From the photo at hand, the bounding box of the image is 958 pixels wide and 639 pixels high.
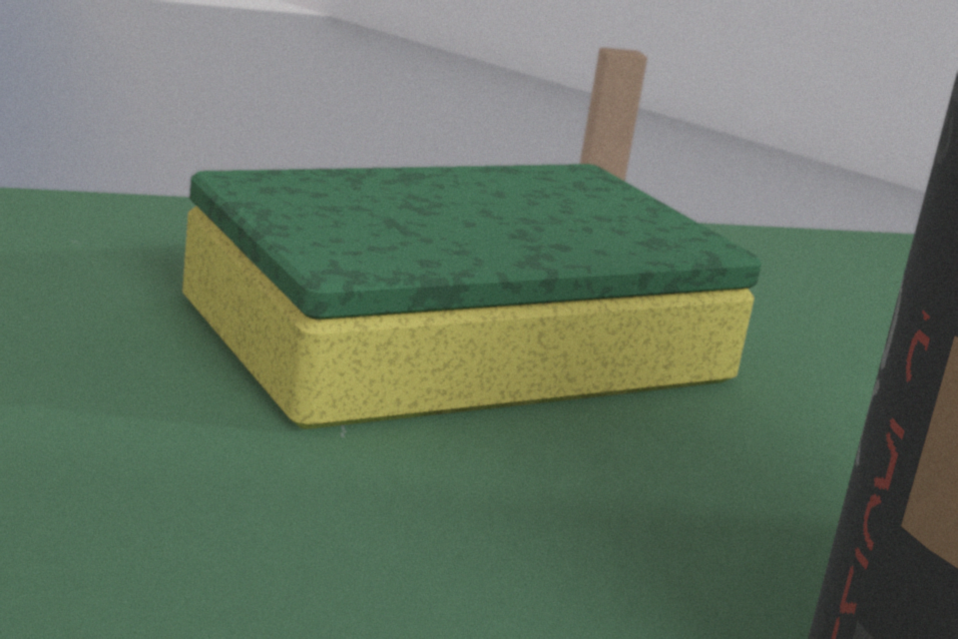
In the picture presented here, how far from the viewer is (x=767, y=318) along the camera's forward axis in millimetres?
321

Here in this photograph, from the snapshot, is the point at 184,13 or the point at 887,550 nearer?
the point at 887,550

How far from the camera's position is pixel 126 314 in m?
0.28

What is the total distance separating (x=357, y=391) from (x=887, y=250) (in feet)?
0.63

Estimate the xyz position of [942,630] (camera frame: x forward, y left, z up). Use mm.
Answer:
(157, -49, -33)

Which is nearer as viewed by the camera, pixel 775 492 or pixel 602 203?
pixel 775 492

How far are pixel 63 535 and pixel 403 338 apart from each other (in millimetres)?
65

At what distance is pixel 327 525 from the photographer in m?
0.21

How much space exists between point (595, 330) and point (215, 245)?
0.07 m

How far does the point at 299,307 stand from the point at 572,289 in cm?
4.9

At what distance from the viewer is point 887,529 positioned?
164 millimetres

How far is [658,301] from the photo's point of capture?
266 mm

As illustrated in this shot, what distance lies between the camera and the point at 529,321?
253mm

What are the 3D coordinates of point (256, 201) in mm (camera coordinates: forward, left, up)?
(265, 40, 21)

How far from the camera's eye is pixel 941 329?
0.15 meters

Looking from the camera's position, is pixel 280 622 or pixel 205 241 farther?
pixel 205 241

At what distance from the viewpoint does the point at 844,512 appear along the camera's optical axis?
0.584ft

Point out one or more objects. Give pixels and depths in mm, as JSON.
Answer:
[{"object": "sponge", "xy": [459, 288], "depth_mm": 243}]
